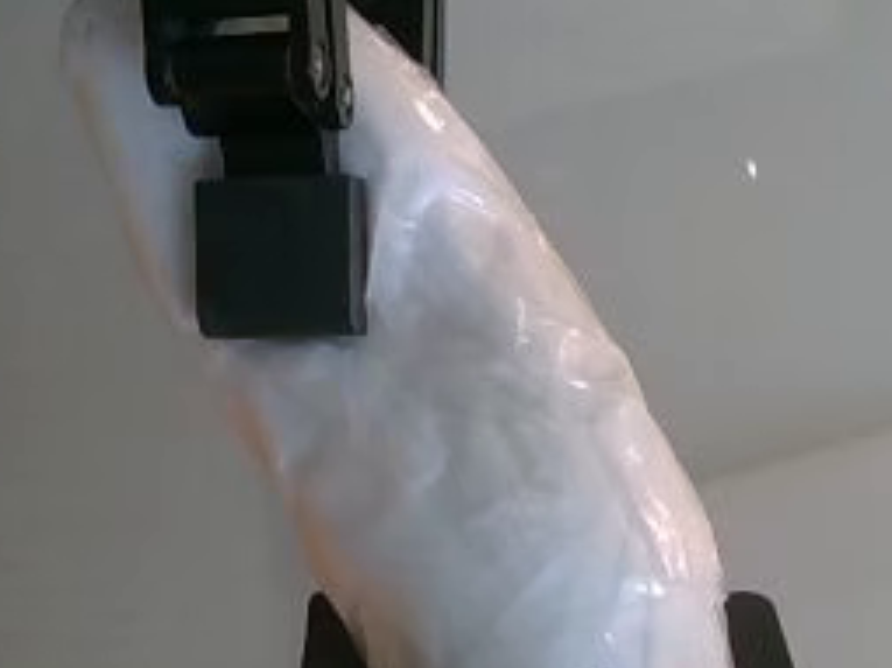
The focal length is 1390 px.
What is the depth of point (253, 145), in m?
0.155
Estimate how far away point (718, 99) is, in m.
1.044
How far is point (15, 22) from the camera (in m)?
1.310
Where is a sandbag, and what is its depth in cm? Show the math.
Position in the image: (456, 445)
Edge pixels: (289, 516), (621, 350)
Size in the image = sqrt((621 - 289)**2 + (516 - 350)**2) = 371 px
Real size ~ 4.3 cm
Distance = focal length * real size / size in the image = 1390 * 4.3 / 371 = 16.1 cm
